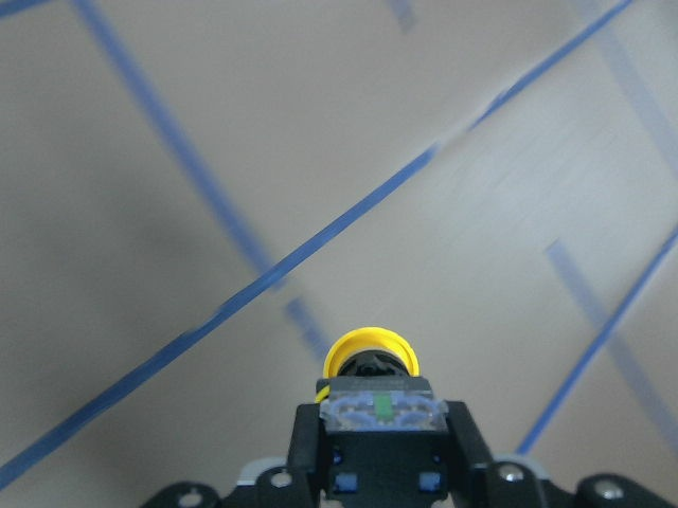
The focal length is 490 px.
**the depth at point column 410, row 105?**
The distance from the camera to point column 410, row 105 is 47.0 cm.

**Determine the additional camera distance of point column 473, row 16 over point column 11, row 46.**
Taking point column 11, row 46 as the reference, point column 473, row 16 is farther away by 22.9 cm.

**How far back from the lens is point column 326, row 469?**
The estimated depth of point column 326, row 469 from the camera is 12.9 cm.

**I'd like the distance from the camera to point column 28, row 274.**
The photo places point column 28, row 274 at a depth of 29.0 cm.

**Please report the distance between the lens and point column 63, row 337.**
The z-distance from the camera to point column 63, row 337 is 29.1 cm.

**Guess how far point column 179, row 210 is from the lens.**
From where the picture was taken, point column 179, row 210 is about 34.2 cm away.

